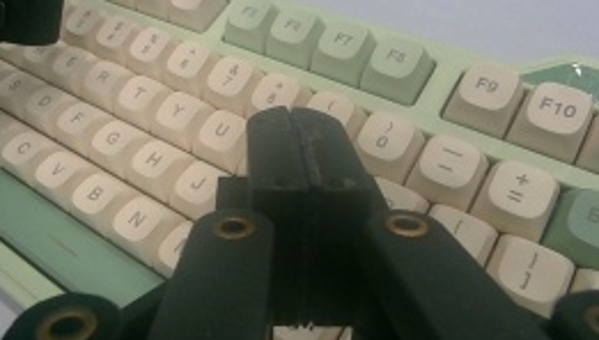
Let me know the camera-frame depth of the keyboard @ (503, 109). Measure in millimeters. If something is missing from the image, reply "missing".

144

